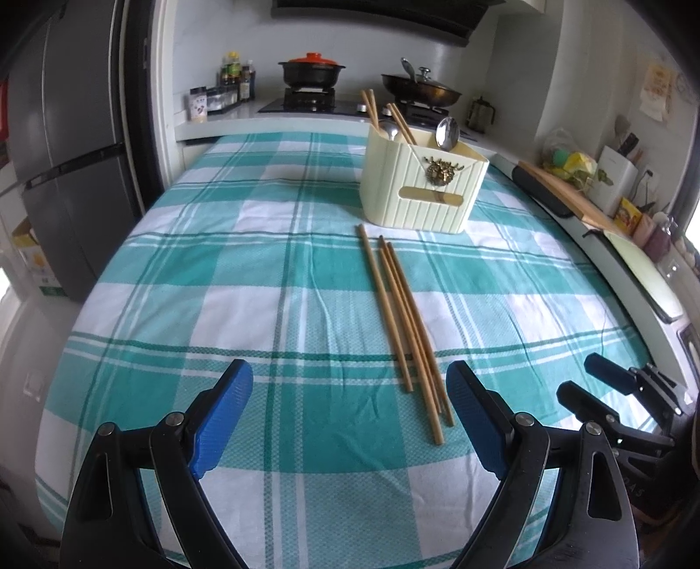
1. The cream utensil holder at (422, 184) to the surface at (466, 315), how far in centimeters?
17.5cm.
2. what is distance of the surface at (253, 168) to the camera
In centimeters, please.
47.6cm.
3. depth from camera for the surface at (466, 315)
In centimeters, please.
27.4cm.
4. Is the cream utensil holder at (422, 184) nearer to the camera than the surface at (290, 460), or the other way round?
The surface at (290, 460).
